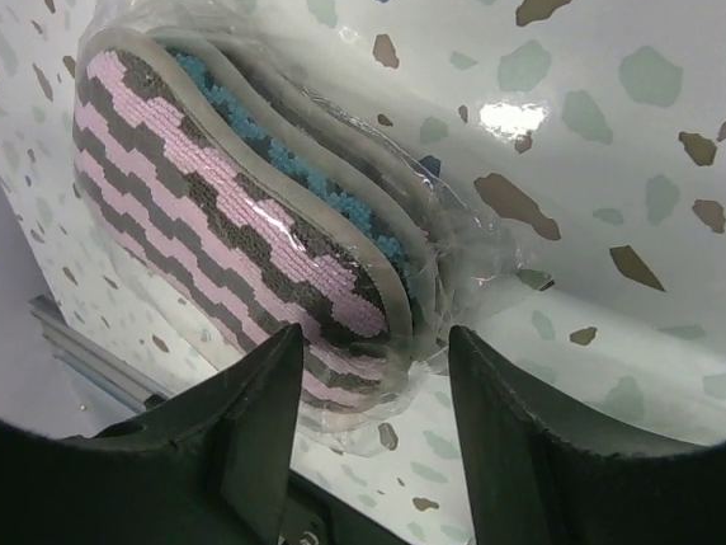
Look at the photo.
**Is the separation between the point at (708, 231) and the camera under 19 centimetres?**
Yep.

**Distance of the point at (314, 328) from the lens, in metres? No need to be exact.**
0.16 metres.

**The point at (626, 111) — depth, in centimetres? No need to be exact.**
12 centimetres.

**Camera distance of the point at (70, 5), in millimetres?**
243 millimetres.

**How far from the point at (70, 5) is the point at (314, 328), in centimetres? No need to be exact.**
21 centimetres.

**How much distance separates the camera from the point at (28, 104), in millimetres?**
320 millimetres.

